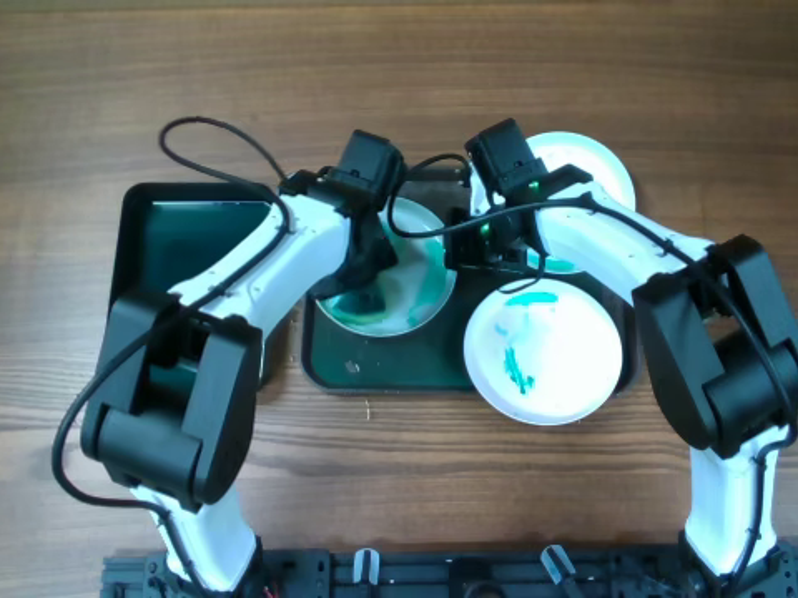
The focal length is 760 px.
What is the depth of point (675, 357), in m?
0.500
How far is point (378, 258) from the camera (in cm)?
82.6
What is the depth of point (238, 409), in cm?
47.7
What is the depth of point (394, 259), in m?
0.827
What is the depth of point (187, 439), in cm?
47.5
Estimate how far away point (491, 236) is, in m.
0.810
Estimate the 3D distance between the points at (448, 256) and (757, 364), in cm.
39.7
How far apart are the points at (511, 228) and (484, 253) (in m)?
0.134
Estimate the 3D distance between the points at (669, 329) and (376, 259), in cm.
39.8
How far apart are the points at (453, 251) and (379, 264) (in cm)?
8.2
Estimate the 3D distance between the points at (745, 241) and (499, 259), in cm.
34.7
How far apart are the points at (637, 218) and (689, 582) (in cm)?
34.8
